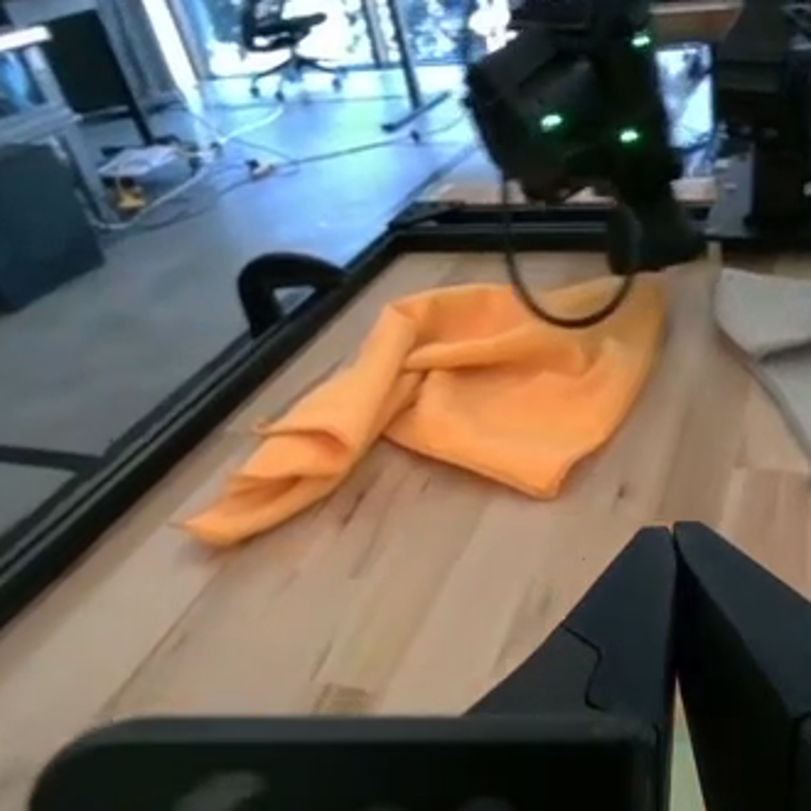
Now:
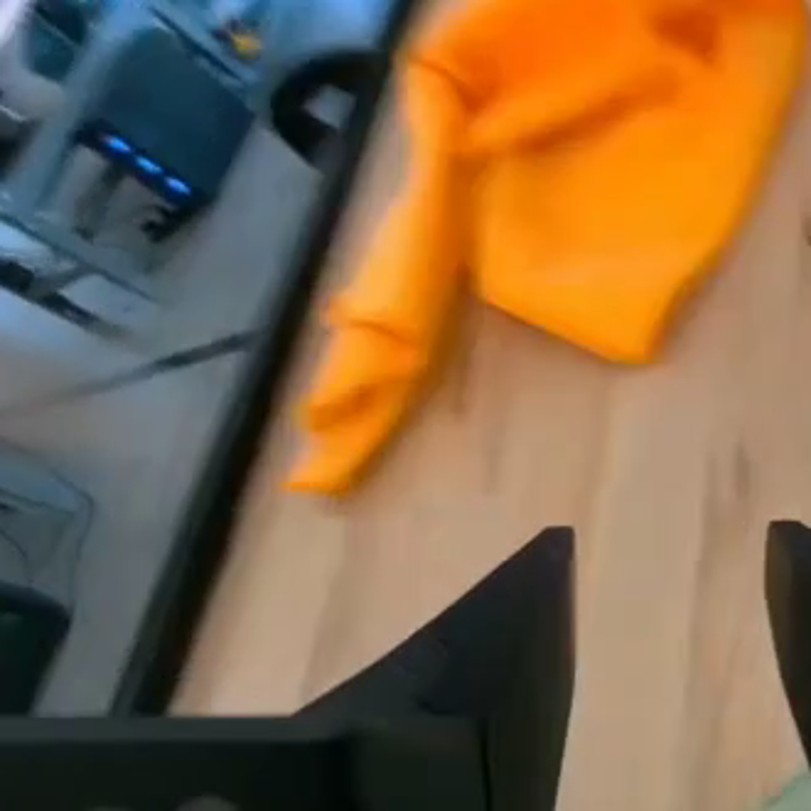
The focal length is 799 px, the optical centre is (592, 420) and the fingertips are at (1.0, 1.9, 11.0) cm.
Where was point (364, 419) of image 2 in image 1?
[278, 498]
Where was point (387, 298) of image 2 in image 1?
[344, 424]
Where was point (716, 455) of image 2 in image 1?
[535, 582]
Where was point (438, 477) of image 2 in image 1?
[309, 560]
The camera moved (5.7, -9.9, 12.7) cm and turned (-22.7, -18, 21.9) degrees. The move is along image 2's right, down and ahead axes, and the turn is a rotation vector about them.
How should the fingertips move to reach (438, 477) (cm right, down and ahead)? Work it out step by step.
In image 1: (309, 560)
Lens distortion: small
Without the rotation = (309, 560) rotated by (22.7, 18, -21.9) degrees = (578, 289)
Shift in y = 289 - 477 = -188 px
Pixels from centre = 289 - 420 = -131 px
Depth = (focal length * move down - pixels from centre * move ahead) / shift = (799 * (-9.9) - (-131) * 12.7) / (-188) = (-7910.1 - (-1663.7)) / (-188) = -6246.4 / (-188) = 33.2 cm
Right of the camera = (x - centre x) * depth / focal length = (438 - 592) * 33.2 / 799 = -6.4 cm
Down from the camera = (y - centre y) * depth / focal length = (477 - 420) * 33.2 / 799 = 2.4 cm
Offset = (right, down, depth) - fingertips = (-6.4, 2.4, 33.2) - (1.0, 1.9, 11.0) = (-7.4, 0.5, 22.2) cm
Would closing now pinch that exact spot? no
